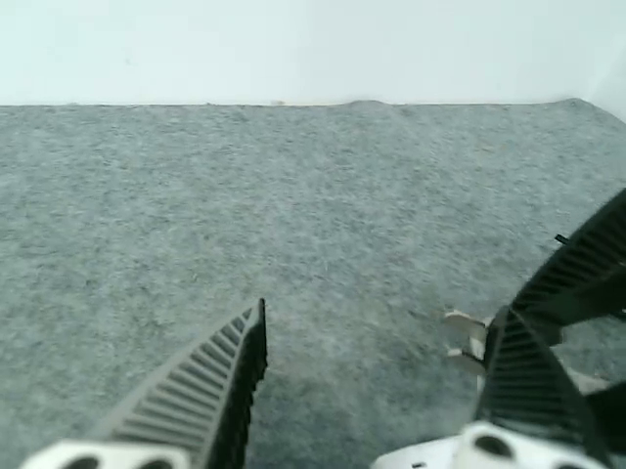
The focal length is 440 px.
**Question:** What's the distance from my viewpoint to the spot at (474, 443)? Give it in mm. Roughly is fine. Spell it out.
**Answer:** seventy-three millimetres

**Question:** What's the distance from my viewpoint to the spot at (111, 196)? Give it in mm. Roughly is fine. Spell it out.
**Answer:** three hundred twenty-four millimetres

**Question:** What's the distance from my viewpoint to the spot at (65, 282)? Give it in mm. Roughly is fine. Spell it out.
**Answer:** two hundred sixty millimetres

